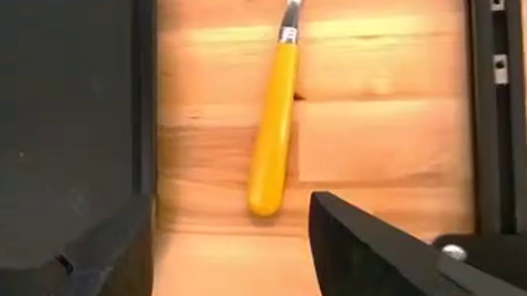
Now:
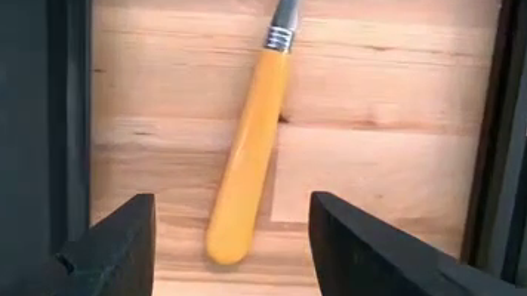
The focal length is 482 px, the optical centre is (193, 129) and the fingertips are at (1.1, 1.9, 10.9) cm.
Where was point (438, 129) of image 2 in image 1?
[431, 94]
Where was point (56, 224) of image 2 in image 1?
[135, 188]
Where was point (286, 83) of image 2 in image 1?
[297, 70]
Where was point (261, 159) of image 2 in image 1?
[282, 132]
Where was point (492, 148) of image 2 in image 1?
[473, 107]
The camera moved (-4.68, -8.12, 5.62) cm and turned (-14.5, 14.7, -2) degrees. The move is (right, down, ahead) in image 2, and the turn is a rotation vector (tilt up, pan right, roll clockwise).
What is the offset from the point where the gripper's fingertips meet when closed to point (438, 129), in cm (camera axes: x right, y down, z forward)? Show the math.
In image 1: (431, 94)
Lens distortion: small
Corrected for the turn = (431, 94) rotated by (14.5, -14.7, 2) degrees = (302, -19)
Disparity in y = -19 - 129 = -148 px
Pixels from centre = -19 - 129 = -148 px
Depth = (focal length × move down - pixels from centre × move ahead) / disparity = (482 × (-8.12) - (-148) × 5.62) / (-148) = (-3913.84 - (-831.76)) / (-148) = -3082.08 / (-148) = 20.8 cm
Right of the camera = (x - centre x) × depth / focal length = (438 - 193) × 20.8 / 482 = 10.6 cm
Down from the camera = (y - centre y) × depth / focal length = (129 - 129) × 20.8 / 482 = 0.0 cm
From the fingertips = (right, down, depth) - fingertips = (10.6, 0.0, 20.8) - (1.1, 1.9, 10.9) = (9.5, -1.9, 9.9) cm
Is that point where the fingertips would close? no
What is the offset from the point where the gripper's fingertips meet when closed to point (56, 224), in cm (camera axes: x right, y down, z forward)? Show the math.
In image 1: (135, 188)
Lens distortion: small
Corrected for the turn = (135, 188) rotated by (14.5, -14.7, 2) degrees = (2, 60)
Disparity in y = 60 - 224 = -164 px
Pixels from centre = 60 - 129 = -69 px
Depth = (focal length × move down - pixels from centre × move ahead) / disparity = (482 × (-8.12) - (-69) × 5.62) / (-164) = (-3913.84 - (-387.78)) / (-164) = -3526.06 / (-164) = 21.5 cm
Right of the camera = (x - centre x) × depth / focal length = (56 - 193) × 21.5 / 482 = -6.1 cm
Down from the camera = (y - centre y) × depth / focal length = (224 - 129) × 21.5 / 482 = 4.2 cm
From the fingertips = (right, down, depth) - fingertips = (-6.1, 4.2, 21.5) - (1.1, 1.9, 10.9) = (-7.2, 2.3, 10.6) cm
Is that point where the fingertips would close? no
